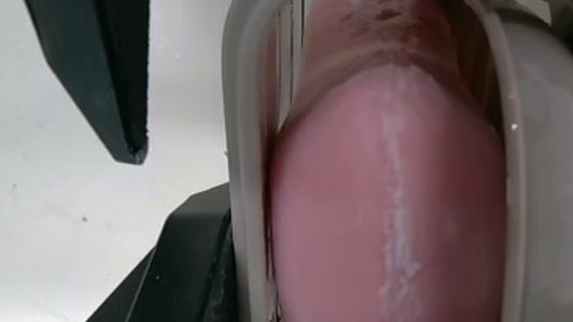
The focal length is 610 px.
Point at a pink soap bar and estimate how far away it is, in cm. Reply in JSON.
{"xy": [387, 163], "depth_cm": 5.6}
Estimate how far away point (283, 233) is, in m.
0.064
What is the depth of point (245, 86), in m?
0.065
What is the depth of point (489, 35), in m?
0.062
